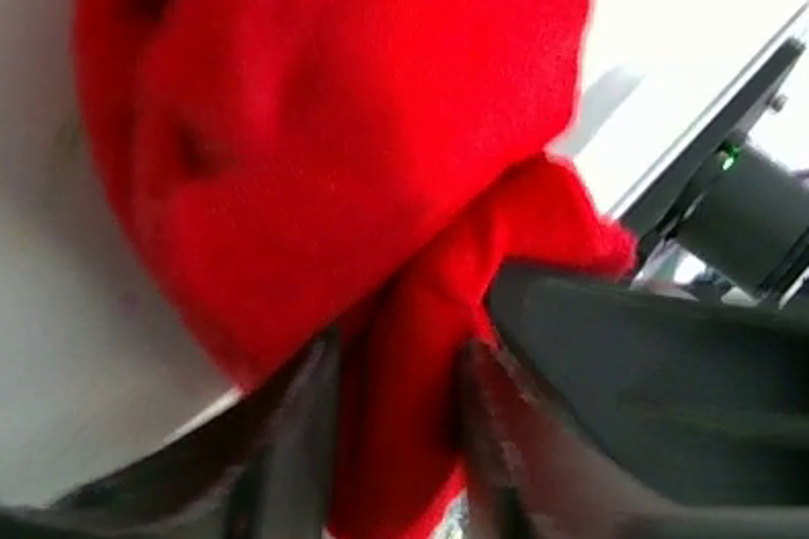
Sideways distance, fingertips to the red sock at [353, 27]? Left: 0.3 cm.
